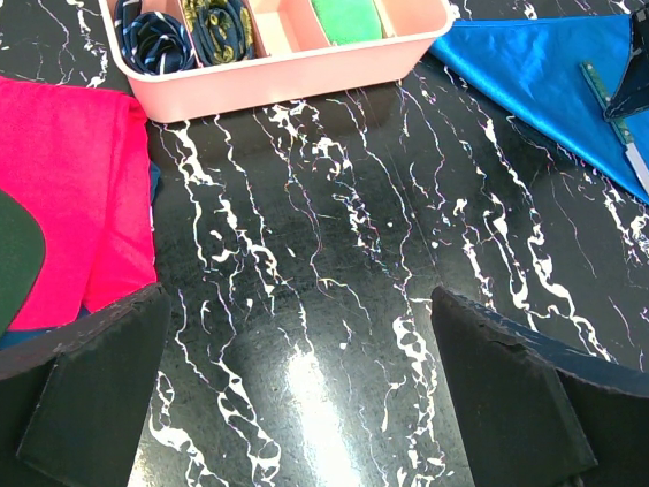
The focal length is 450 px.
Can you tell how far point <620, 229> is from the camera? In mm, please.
Somewhere near 501 mm.

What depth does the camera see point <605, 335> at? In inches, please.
It's roughly 18.1 in from the lens.

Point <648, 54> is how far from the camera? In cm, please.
Somewhere near 45.7 cm.

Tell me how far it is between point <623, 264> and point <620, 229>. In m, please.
~0.040 m

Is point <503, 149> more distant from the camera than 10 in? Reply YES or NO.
YES

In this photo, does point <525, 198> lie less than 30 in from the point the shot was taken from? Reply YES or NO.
YES

